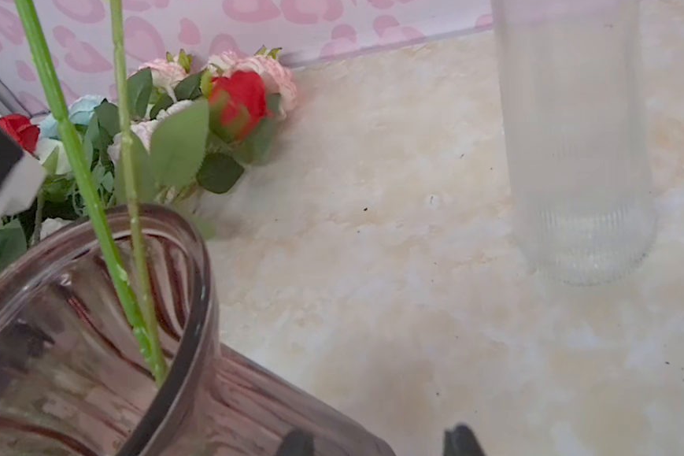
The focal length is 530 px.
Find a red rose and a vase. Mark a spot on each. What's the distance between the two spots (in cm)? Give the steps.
Red rose: pixel (239, 102), depth ≈ 48.8 cm
Vase: pixel (40, 454), depth ≈ 15.9 cm
Offset in the image plane ≈ 13.2 cm
Depth offset = 48.8 - 15.9 = 32.9 cm
Distance = √(offset in the image plane² + depth offset²) = √(13.2² + 32.9²) = 35.4 cm
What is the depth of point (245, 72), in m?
0.512
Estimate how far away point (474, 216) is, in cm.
39.6
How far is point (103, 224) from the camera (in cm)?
16.5
